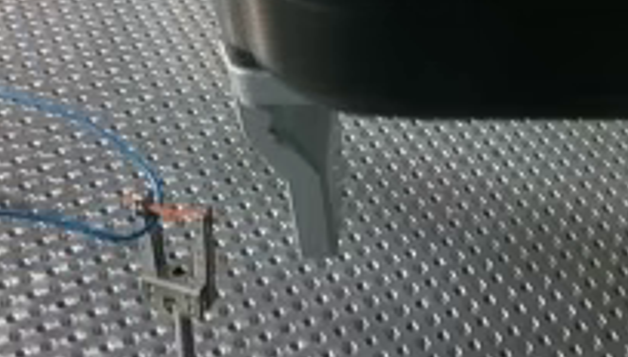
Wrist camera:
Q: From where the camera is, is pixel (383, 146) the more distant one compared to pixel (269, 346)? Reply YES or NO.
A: YES.
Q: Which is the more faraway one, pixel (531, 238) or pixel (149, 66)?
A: Pixel (149, 66).
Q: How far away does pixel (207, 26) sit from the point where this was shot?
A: About 82.4 cm.
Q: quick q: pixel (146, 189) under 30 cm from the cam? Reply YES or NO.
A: NO.
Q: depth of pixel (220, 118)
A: About 72.7 cm.
